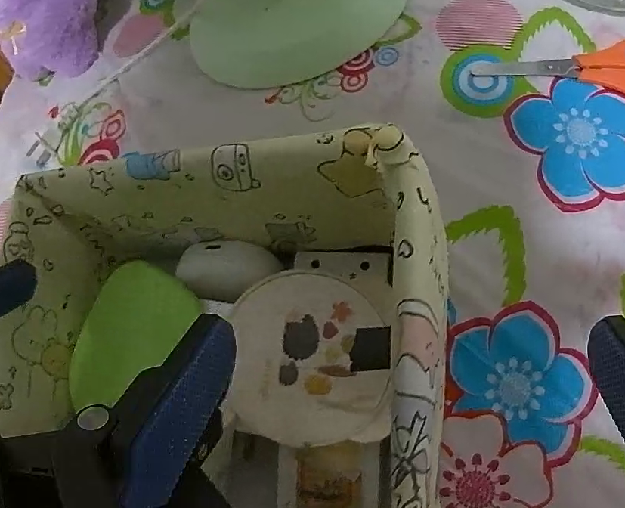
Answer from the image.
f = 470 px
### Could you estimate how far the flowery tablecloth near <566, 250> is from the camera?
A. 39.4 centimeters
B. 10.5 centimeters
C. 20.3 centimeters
C

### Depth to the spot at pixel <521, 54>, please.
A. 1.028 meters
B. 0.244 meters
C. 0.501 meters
B

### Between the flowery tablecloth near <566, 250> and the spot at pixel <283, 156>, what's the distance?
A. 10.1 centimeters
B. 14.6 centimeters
B

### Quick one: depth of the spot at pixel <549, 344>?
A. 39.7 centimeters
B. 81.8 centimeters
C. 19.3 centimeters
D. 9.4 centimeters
C

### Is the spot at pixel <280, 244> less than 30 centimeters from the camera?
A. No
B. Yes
B

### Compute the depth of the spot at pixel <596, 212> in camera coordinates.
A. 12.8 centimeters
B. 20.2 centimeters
B

